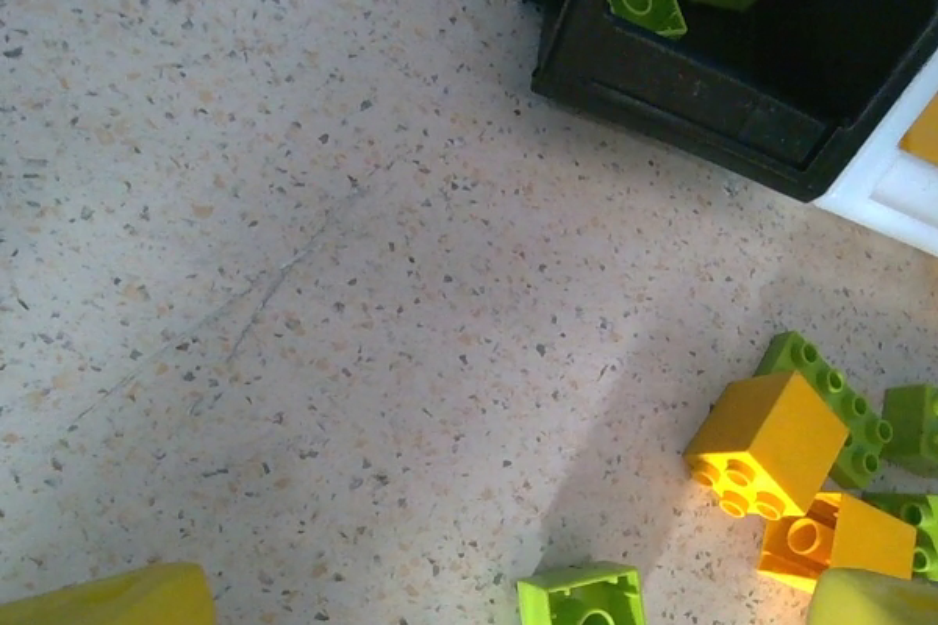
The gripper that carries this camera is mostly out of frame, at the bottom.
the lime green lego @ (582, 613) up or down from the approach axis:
down
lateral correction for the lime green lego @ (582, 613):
right by 2.1 cm
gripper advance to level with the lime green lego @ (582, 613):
5.7 cm
